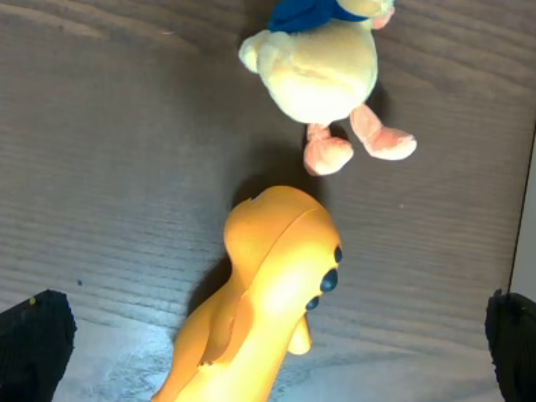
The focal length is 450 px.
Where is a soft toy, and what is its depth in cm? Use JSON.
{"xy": [313, 58], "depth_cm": 23.6}
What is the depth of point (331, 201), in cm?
29.7
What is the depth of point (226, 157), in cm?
29.0
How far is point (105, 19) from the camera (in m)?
0.283
